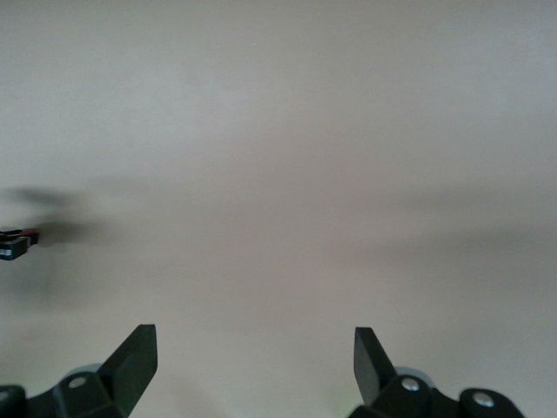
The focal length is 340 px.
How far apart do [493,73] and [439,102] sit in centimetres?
8.4

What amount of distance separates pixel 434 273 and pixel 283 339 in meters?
0.300

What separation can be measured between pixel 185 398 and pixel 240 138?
0.542 m

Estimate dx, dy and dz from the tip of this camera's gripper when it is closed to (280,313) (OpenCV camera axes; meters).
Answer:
(0.011, 0.131, 0.461)

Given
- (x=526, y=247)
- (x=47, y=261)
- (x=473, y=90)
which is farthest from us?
(x=47, y=261)

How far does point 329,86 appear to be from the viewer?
525 mm

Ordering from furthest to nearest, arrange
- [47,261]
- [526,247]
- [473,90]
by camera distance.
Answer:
[47,261] > [526,247] > [473,90]

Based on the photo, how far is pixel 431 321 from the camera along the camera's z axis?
60.1 centimetres

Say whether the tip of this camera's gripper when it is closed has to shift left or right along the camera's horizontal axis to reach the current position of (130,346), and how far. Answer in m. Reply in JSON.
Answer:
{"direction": "left", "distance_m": 0.047}

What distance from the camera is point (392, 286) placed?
59.2 cm

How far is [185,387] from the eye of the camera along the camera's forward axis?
0.686 m

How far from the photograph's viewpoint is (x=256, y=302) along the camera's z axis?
62.5 cm

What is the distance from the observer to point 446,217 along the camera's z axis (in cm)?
55.5

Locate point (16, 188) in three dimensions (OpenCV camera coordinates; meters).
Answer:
(-0.487, -0.040, 0.616)

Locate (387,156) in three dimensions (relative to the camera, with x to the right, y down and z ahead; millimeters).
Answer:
(172, -87, 542)

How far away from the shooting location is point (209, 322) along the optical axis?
64.5 centimetres

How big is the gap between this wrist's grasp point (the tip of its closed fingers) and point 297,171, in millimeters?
418

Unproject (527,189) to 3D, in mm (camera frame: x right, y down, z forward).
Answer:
(395, -33, 533)

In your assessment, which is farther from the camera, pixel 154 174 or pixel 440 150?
pixel 154 174

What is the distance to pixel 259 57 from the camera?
524mm

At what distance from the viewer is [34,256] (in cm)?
64.7

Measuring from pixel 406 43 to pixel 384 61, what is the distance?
39mm

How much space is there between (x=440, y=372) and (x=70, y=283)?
0.727 metres

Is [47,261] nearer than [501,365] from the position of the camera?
No

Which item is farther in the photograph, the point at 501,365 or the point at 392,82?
the point at 501,365

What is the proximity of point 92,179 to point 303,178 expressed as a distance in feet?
1.233

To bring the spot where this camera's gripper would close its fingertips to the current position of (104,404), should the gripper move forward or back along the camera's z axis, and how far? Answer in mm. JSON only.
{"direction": "back", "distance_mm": 67}
